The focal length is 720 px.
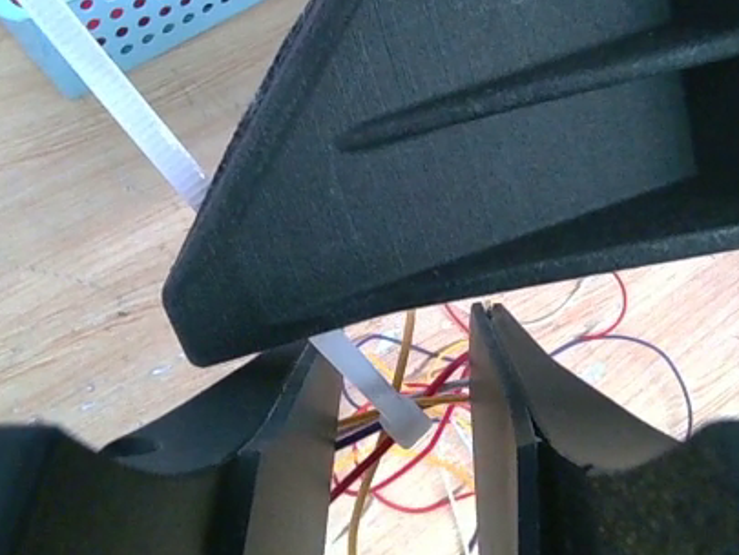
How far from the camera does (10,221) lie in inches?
16.05

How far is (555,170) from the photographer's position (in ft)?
0.300

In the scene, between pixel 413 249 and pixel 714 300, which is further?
pixel 714 300

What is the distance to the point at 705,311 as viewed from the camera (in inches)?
16.35

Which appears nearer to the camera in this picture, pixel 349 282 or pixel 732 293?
pixel 349 282

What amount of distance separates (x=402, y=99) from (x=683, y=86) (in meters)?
0.036

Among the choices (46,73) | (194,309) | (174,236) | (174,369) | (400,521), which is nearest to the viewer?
(194,309)

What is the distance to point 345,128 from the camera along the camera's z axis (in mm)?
88

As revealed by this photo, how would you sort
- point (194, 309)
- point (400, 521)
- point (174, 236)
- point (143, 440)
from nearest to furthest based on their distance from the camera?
point (143, 440) < point (194, 309) < point (400, 521) < point (174, 236)

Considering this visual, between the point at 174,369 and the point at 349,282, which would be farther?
the point at 174,369

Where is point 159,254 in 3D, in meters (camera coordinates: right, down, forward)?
(-0.117, -0.013, 0.406)

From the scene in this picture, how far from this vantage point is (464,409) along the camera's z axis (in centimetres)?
38.0

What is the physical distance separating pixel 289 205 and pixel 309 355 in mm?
28

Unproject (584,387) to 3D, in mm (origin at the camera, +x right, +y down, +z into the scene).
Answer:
(29, 15, 95)

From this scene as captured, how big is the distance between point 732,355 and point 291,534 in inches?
15.33

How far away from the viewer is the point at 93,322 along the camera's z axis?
386 mm

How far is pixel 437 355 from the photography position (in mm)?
392

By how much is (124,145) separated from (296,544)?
1.283 ft

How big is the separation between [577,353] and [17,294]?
1.006ft

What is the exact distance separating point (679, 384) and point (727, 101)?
348 mm

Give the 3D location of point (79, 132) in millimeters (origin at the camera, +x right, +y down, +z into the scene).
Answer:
(-176, -88, 436)

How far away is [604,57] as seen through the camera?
0.269ft

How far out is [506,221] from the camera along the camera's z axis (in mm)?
94
